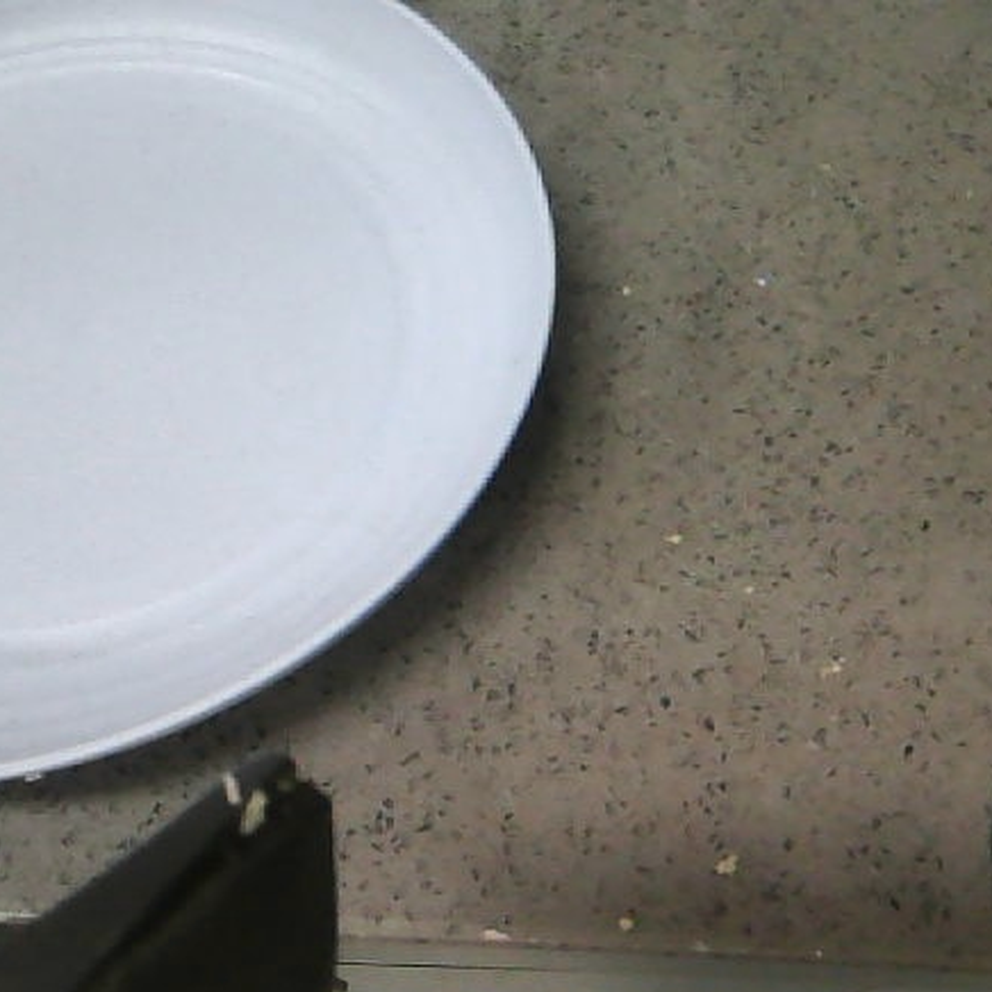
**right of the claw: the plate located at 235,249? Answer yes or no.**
no

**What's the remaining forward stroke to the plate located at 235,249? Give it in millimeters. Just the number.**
193

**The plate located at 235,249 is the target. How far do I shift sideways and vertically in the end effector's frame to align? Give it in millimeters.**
106 left, 35 up

